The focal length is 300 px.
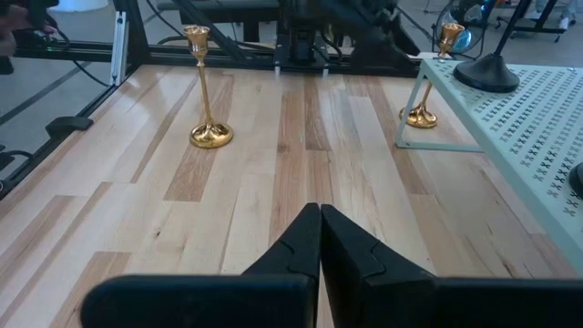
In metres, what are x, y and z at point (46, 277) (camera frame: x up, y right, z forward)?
(-0.106, -0.233, 0.280)

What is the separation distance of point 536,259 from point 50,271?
1.649ft

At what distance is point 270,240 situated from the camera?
0.33 m

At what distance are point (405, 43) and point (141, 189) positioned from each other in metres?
0.44

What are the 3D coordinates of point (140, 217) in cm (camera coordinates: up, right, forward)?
(-5.9, -17.4, 33.9)

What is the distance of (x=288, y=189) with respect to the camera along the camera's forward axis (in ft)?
1.26

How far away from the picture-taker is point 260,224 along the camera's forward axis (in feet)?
1.12

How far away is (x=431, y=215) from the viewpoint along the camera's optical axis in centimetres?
36.2

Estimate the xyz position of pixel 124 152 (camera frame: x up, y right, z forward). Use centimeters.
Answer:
(1.9, -24.2, 42.6)

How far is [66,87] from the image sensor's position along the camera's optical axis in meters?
0.58

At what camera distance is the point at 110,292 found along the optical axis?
3.5 centimetres

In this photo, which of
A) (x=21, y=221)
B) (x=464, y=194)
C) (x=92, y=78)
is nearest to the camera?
(x=21, y=221)

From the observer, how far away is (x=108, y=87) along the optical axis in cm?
57.2

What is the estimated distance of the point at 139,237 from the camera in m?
0.32

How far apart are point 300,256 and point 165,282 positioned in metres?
0.04

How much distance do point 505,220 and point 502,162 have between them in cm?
17.5

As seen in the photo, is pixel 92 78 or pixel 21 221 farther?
pixel 92 78

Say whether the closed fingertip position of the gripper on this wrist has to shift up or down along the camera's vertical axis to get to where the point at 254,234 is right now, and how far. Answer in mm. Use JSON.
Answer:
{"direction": "down", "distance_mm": 58}

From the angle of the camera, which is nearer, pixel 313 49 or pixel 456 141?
pixel 456 141

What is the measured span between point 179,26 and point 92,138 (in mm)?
504

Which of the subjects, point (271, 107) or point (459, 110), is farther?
point (271, 107)

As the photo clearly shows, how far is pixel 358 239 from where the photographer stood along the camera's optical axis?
7.5 cm

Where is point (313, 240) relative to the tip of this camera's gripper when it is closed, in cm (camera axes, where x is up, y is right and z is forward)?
(0.0, -0.5, -3.4)

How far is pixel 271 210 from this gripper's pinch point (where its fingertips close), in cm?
25.3

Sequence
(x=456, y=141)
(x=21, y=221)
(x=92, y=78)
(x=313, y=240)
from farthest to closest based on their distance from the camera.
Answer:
(x=92, y=78) → (x=456, y=141) → (x=21, y=221) → (x=313, y=240)

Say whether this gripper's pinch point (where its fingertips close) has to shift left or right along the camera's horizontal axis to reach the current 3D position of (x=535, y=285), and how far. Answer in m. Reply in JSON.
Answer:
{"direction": "right", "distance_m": 0.018}

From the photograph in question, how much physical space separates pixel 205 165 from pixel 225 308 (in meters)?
0.40
